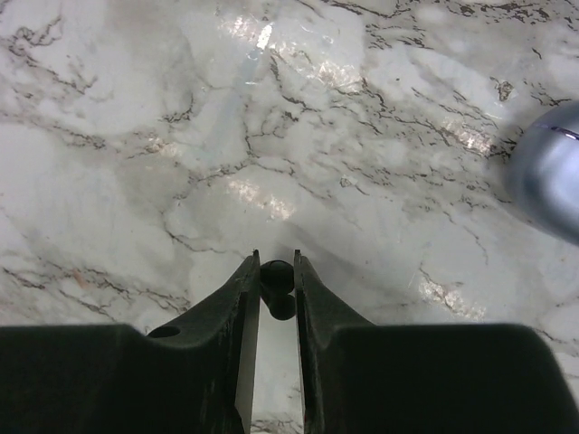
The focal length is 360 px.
Query: Estimate depth: the spot at pixel [534, 324]. Tell me briefly.
Result: Depth: 15.1 cm.
Query: Estimate depth: the spot at pixel [417, 299]. Tell me briefly.
Result: Depth: 16.0 cm.
Query: Estimate depth: the spot at pixel [525, 194]. Tell me briefly.
Result: Depth: 12.4 cm.
Query: Estimate depth: the spot at pixel [39, 99]. Tell me briefly.
Result: Depth: 18.1 cm.
Query: Estimate depth: the spot at pixel [536, 195]. Tell me briefly.
Result: Depth: 12.0 cm.
